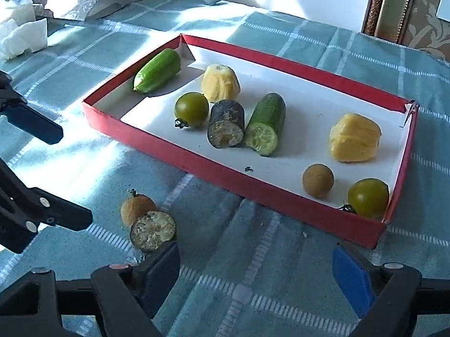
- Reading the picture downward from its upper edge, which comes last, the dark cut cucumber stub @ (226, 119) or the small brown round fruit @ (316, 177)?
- The small brown round fruit
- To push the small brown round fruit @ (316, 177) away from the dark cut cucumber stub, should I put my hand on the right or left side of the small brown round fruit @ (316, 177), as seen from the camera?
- Left
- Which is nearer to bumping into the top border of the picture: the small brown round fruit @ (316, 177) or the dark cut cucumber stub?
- The dark cut cucumber stub
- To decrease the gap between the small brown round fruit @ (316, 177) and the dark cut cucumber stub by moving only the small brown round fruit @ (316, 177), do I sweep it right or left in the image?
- Left
